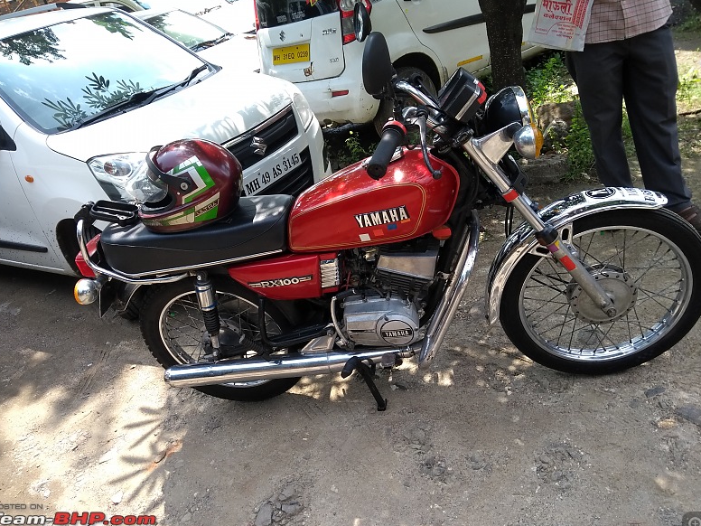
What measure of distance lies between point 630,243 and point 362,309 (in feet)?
4.10

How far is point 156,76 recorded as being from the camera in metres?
4.30

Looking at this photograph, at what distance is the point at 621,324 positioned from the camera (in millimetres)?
2870

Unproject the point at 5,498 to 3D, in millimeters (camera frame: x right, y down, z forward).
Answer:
(-1624, 1109, 2749)

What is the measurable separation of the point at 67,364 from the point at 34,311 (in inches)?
35.5

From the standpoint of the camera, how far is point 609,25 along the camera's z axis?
2.97 m

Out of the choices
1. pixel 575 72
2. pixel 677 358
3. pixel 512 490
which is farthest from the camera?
pixel 575 72

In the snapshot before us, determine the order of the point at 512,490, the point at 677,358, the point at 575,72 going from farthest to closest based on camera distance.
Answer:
the point at 575,72 → the point at 677,358 → the point at 512,490

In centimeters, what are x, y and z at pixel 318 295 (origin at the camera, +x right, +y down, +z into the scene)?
(-14, 14, 255)

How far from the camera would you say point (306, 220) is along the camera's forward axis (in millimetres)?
2379

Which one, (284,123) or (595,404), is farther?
(284,123)

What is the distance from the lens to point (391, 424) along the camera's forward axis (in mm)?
2708

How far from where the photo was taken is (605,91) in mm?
3118

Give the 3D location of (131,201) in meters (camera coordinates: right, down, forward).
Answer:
(-1.22, -0.34, 3.27)

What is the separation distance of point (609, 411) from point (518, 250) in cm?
82

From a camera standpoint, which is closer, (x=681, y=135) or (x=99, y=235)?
(x=99, y=235)

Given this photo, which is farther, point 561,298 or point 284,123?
point 284,123

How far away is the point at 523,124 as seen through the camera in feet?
7.10

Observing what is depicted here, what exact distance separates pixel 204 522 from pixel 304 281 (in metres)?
1.09

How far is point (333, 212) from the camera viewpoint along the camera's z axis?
7.65 ft

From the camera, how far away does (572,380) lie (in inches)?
107

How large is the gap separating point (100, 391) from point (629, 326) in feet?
9.37

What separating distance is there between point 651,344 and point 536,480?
2.81 feet
